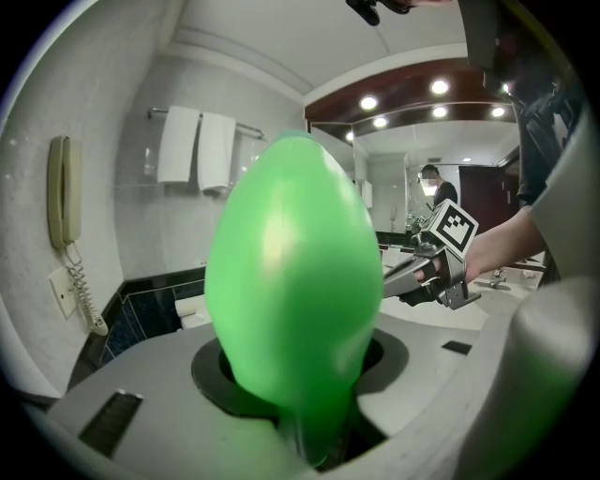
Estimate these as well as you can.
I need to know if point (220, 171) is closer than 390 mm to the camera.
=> Nope
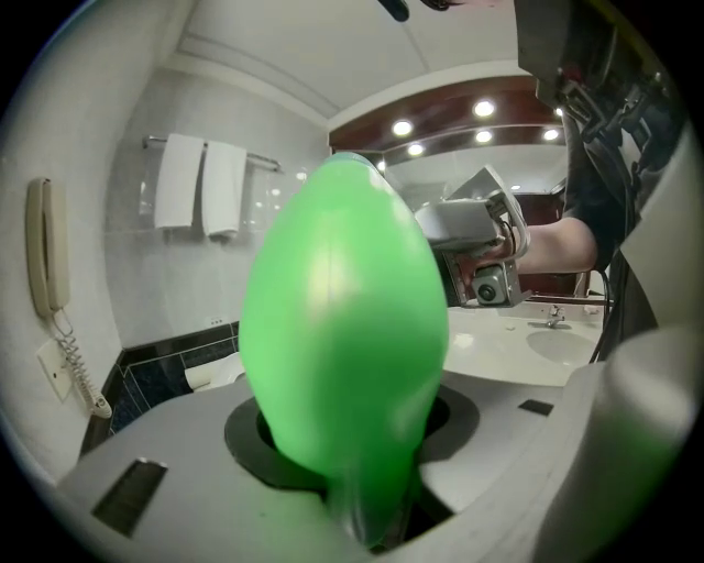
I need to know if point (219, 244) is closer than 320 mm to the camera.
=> Nope
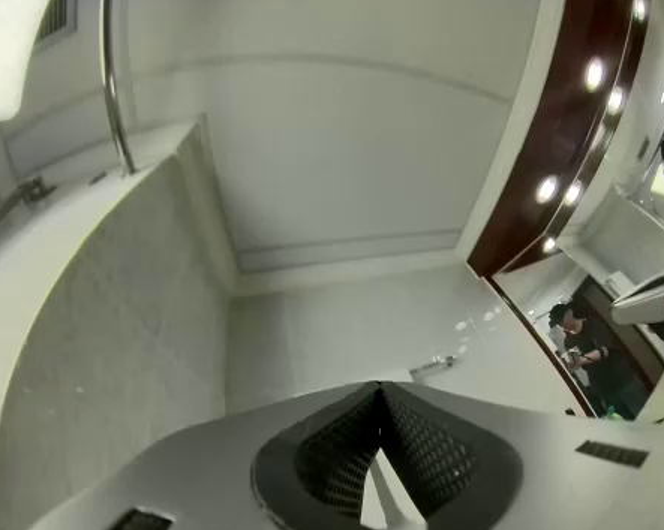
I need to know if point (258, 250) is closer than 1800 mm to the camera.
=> Yep
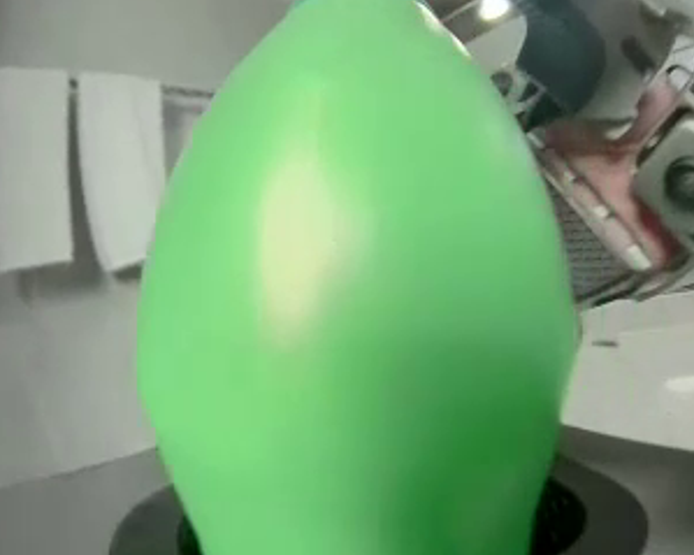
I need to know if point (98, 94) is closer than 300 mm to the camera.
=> Nope
